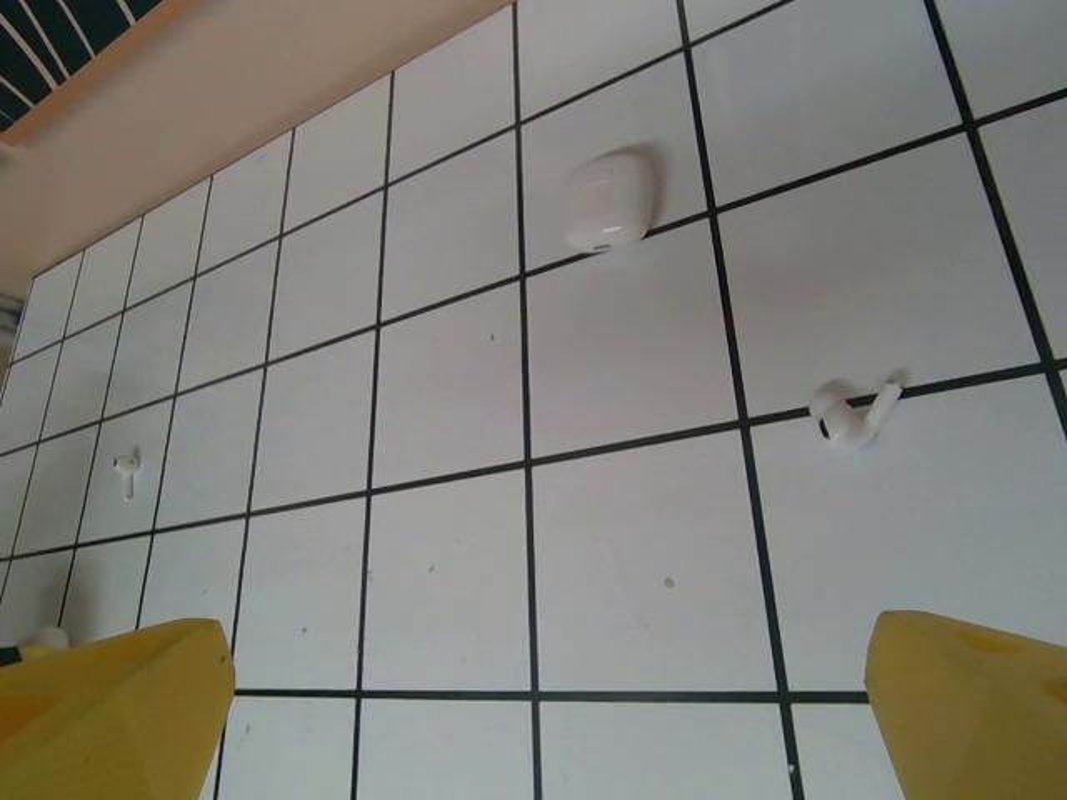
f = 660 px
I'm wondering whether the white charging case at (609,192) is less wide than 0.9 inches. no
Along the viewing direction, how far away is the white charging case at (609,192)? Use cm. approx. 30.5 centimetres
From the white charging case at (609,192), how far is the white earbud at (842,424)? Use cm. approx. 14.8 centimetres
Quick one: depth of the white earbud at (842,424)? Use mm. approx. 235 millimetres
